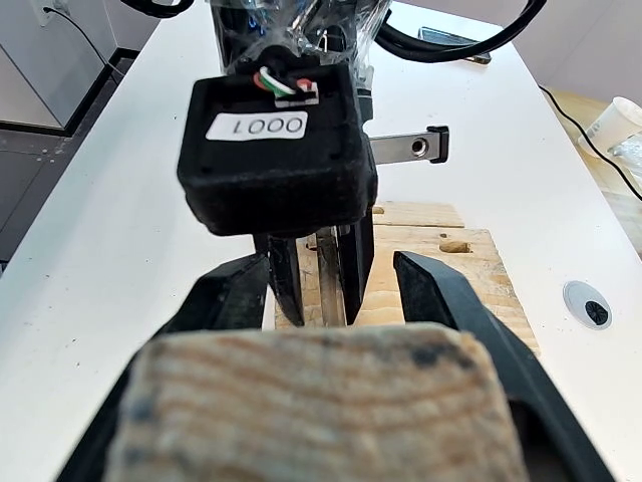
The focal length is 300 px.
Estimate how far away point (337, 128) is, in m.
0.084
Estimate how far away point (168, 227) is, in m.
0.293
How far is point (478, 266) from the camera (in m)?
0.325
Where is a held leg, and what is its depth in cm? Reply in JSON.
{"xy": [310, 402], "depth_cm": 5.2}
